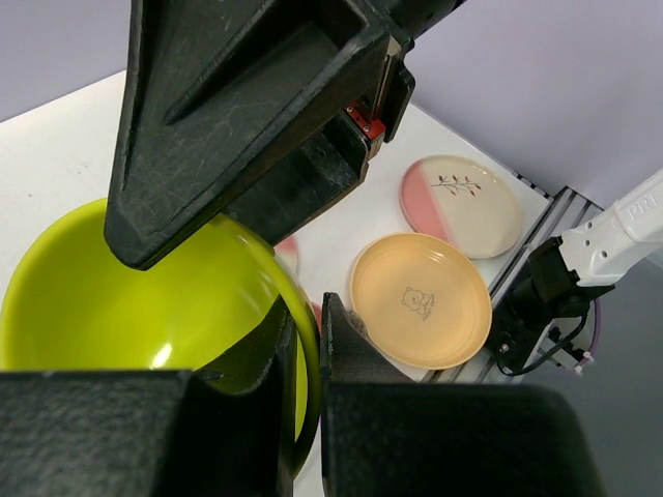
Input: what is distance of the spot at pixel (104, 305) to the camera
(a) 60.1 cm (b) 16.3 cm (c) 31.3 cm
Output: (b) 16.3 cm
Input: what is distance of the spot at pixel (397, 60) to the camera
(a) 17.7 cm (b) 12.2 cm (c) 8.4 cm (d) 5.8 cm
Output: (b) 12.2 cm
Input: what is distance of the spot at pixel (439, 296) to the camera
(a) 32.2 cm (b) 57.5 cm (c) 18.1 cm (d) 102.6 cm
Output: (b) 57.5 cm
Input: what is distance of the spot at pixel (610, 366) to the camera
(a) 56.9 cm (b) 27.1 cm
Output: (a) 56.9 cm
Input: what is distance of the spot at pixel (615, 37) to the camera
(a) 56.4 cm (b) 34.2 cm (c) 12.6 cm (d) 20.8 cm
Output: (a) 56.4 cm
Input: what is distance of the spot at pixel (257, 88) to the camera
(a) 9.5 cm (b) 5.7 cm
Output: (a) 9.5 cm
